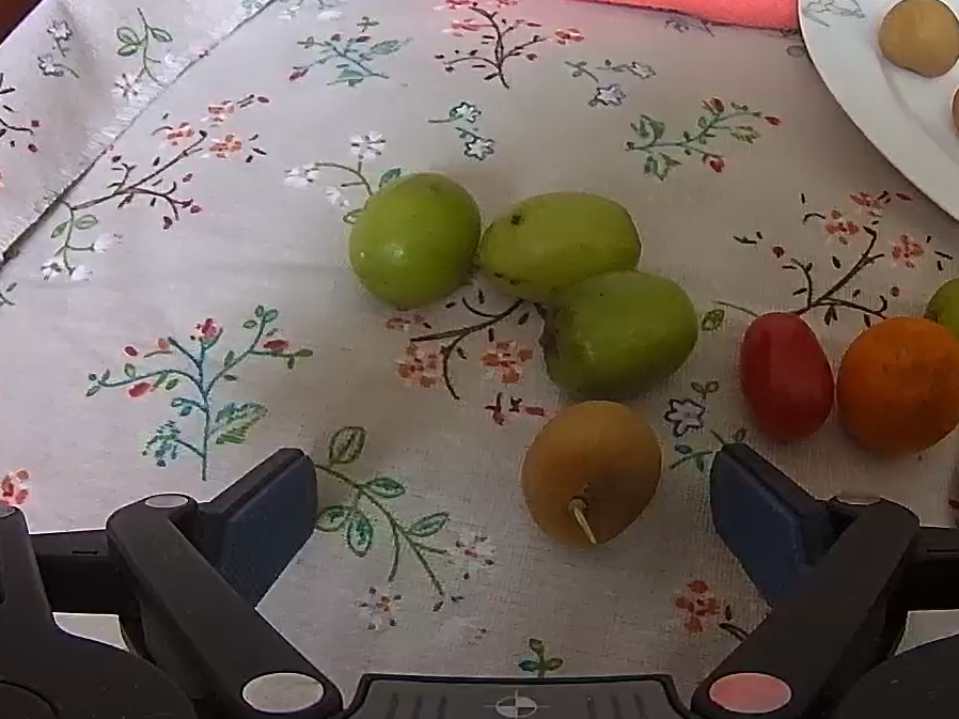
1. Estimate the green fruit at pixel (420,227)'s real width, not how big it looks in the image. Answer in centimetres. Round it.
Something like 3 centimetres.
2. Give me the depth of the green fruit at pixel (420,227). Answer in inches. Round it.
About 7 inches from the camera.
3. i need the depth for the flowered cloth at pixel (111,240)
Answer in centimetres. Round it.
About 21 centimetres.
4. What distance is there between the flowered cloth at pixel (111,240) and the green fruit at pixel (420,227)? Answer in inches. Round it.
Somewhere around 4 inches.
